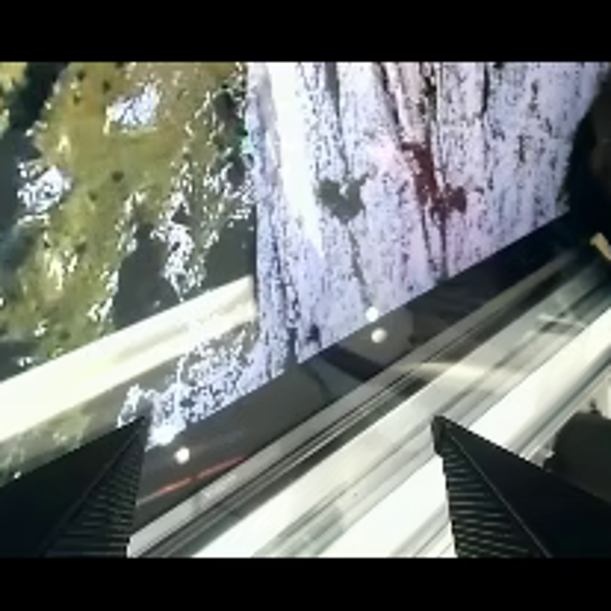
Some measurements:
What distance is point <547, 376> from the camera at? Reply in plain English.
Point <547, 376> sits 54.3 cm from the camera.
What distance is point <30, 160> from the camera at? Reply in plain English.
Point <30, 160> sits 26.5 cm from the camera.
What distance is point <140, 408> from the camera at? Reply in plain English.
Point <140, 408> sits 32.3 cm from the camera.
